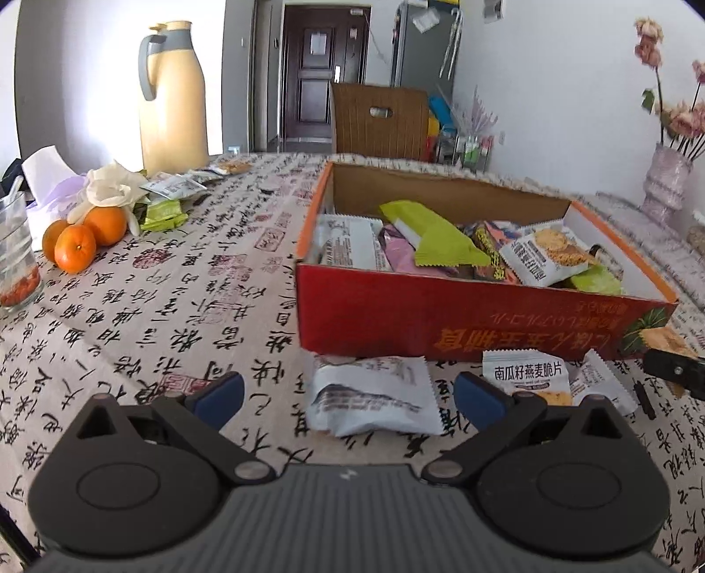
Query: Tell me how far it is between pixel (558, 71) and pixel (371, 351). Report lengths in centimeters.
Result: 166.1 cm
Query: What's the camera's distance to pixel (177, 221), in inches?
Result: It's 13.6 in away.
